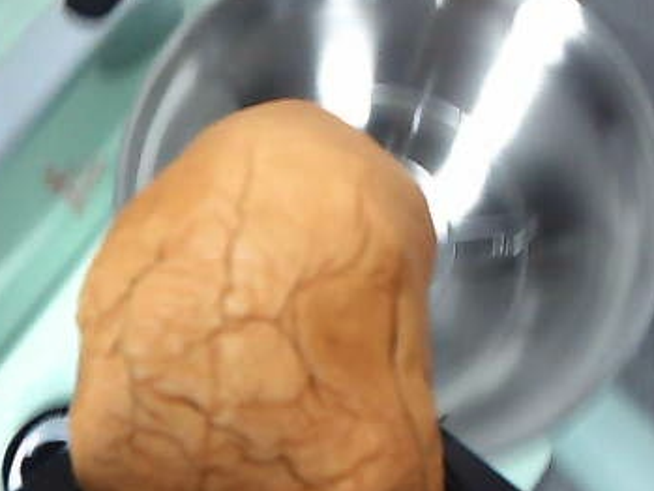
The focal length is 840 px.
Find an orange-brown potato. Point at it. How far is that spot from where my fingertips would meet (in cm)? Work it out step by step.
Where the fingertips would meet: at (265, 459), depth ≈ 12.3 cm
Orange-brown potato: at (257, 463), depth ≈ 9.6 cm
Ahead = object depth − fingertip depth = 9.6 − 12.3 = -2.7 cm
Right of the fingertips ≈ -0.1 cm
Down from the fingertips ≈ -0.6 cm
Straight-line distance = √(ahead² + right² + down²) = √((-2.7)² + (-0.1)² + (-0.6)²) = 2.8 cm
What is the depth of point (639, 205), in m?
0.234
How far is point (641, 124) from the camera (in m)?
0.231
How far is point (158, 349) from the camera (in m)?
0.099
